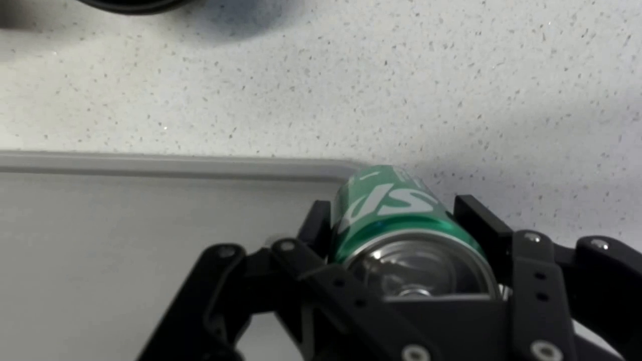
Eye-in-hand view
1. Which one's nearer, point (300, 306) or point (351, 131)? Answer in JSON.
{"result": "point (300, 306)"}
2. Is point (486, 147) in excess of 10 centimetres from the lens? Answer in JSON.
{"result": true}
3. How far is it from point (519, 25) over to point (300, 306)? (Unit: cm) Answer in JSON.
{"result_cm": 21.9}
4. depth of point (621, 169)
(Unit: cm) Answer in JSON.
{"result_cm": 25.5}
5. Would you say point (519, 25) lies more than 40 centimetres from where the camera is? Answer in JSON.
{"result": false}
